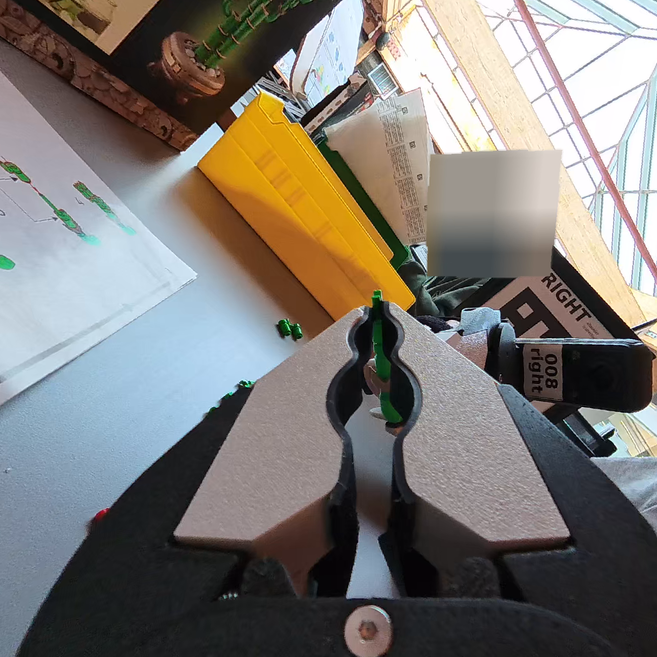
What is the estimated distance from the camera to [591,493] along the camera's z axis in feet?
0.211

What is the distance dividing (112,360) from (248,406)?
0.427 feet

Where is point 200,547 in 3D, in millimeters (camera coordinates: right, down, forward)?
(-19, 34, 66)

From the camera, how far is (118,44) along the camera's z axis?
33.2cm

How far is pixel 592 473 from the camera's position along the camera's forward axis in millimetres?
68

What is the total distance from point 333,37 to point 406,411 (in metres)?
1.467

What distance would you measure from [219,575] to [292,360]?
54 mm

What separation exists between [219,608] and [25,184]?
0.800 feet

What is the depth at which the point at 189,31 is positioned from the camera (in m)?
0.349

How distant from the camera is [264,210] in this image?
0.479 m

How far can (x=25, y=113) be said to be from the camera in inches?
10.56

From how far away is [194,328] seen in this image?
267 millimetres

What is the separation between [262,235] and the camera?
0.492m

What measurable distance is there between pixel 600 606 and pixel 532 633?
0.013 metres

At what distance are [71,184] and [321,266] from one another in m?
0.280

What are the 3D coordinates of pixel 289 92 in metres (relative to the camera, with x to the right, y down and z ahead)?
(-0.102, -0.700, 1.290)

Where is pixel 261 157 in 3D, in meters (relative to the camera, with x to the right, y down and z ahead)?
(-0.065, -0.176, 0.451)

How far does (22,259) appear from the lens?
194 mm
